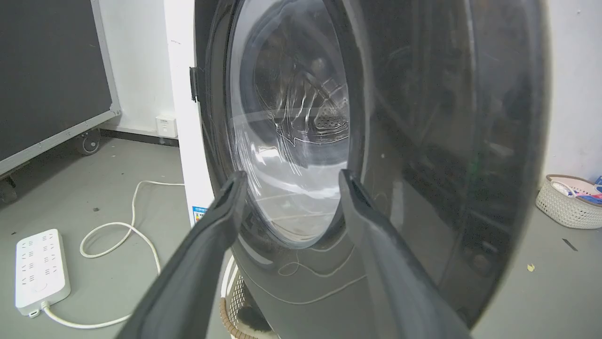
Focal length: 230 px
Camera-to-spot at column 74, row 180 range (centimeters)? No need to be exact. Format: JSON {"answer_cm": 87}
What's the z-distance of the spot at column 162, row 230 from the camera (centimeters)? No need to be exact. Format: JSON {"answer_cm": 71}
Find which of the spot at column 92, row 92 and the spot at column 159, row 249 lies farther from the camera. Format: JSON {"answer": "spot at column 92, row 92"}
What distance separates the spot at column 54, row 222 from the camera (centimeters)? No need to be exact. Format: JSON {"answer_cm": 69}
I'm wondering how far the spot at column 54, row 222 is from the spot at column 539, row 208. (Unit: centimeters) No need to be exact. Format: JSON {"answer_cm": 196}
